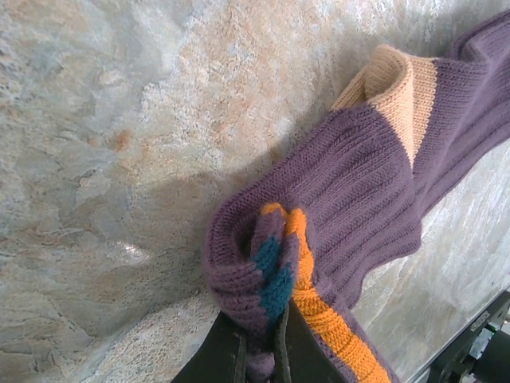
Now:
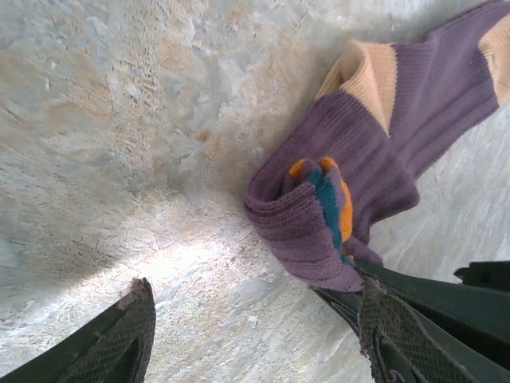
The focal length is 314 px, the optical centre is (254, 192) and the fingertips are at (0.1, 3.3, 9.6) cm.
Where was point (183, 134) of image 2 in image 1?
[80, 139]
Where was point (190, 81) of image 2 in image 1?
[81, 47]
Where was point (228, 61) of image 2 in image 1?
[151, 10]
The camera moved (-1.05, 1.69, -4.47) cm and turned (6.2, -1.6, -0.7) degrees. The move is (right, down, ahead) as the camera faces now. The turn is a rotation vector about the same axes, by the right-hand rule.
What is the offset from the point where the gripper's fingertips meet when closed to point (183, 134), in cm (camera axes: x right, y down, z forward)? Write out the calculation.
Same point in image 1: (80, 139)
Lens distortion: small
Corrected for the turn = (80, 139) rotated by (-6.2, 1.6, 0.7) degrees = (94, 172)
Parallax in x = 94 − 183 = -89 px
Pixels from centre = 94 − 254 = -160 px
Depth = (focal length × move right − pixels from centre × move ahead) / parallax = (314 × (-1.05) − (-160) × (-4.47)) / (-89) = (-329.7 − 715.2) / (-89) = -1044.9 / (-89) = 11.7 cm
Right of the camera = (x − centre x) × depth / focal length = (183 − 254) × 11.7 / 314 = -2.6 cm
Down from the camera = (y − centre y) × depth / focal length = (134 − 192) × 11.7 / 314 = -2.2 cm
Offset = (right, down, depth) − fingertips = (-2.6, -2.2, 11.7) − (0.1, 3.3, 9.6) = (-2.7, -5.5, 2.1) cm
Between the fingers? no
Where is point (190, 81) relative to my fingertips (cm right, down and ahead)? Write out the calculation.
Same point in image 1: (81, 47)
Lens distortion: small
Corrected for the turn = (81, 47) rotated by (-6.2, 1.6, 0.7) degrees = (101, 86)
Parallax in x = 101 − 190 = -89 px
Pixels from centre = 101 − 254 = -153 px
Depth = (focal length × move right − pixels from centre × move ahead) / parallax = (314 × (-1.05) − (-153) × (-4.47)) / (-89) = (-329.7 − 683.91) / (-89) = -1013.61 / (-89) = 11.4 cm
Right of the camera = (x − centre x) × depth / focal length = (190 − 254) × 11.4 / 314 = -2.3 cm
Down from the camera = (y − centre y) × depth / focal length = (81 − 192) × 11.4 / 314 = -4.0 cm
Offset = (right, down, depth) − fingertips = (-2.3, -4.0, 11.4) − (0.1, 3.3, 9.6) = (-2.4, -7.3, 1.8) cm
Between the fingers? no
